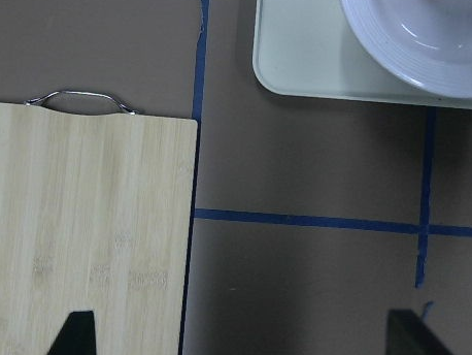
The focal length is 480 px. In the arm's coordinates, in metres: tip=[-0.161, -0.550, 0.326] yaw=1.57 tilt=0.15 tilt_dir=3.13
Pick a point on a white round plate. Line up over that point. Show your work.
White round plate: at (447, 35)
Where the gripper would land: (212, 220)
Gap right in the picture ≈ 0.219 m
Gap up in the picture ≈ 0.174 m
Picture right, in the arm's axes = (cos(yaw), sin(yaw)) = (cos(1.57), sin(1.57)) = (0.001, 1.000)
Picture up, in the arm's axes = (-sin(yaw), cos(yaw)) = (-1.000, 0.001)
Move = gap right · picture right + gap up · picture up = 0.219 · (0.001, 1.000) + 0.174 · (-1.000, 0.001) = (-0.174, 0.219) m
Goal = tip + move = (-0.161, -0.550) + (-0.174, 0.219) = (-0.335, -0.331) m
Distance to move = √((-0.174)² + 0.219²) = 0.280 m
Lined up to begin with (within 0.02 m)? 0.280 ≥ 0.02, so no
